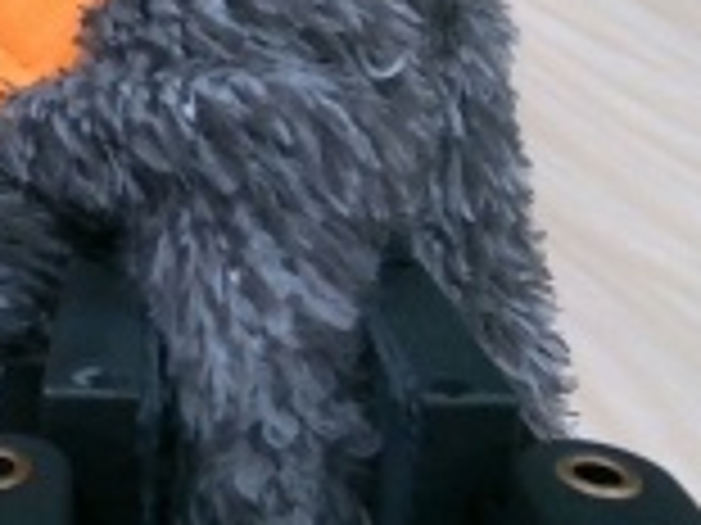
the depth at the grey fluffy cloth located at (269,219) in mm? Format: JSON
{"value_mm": 87}

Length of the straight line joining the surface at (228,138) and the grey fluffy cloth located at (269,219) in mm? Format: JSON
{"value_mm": 8}

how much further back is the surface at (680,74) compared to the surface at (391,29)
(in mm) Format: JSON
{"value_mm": 248}

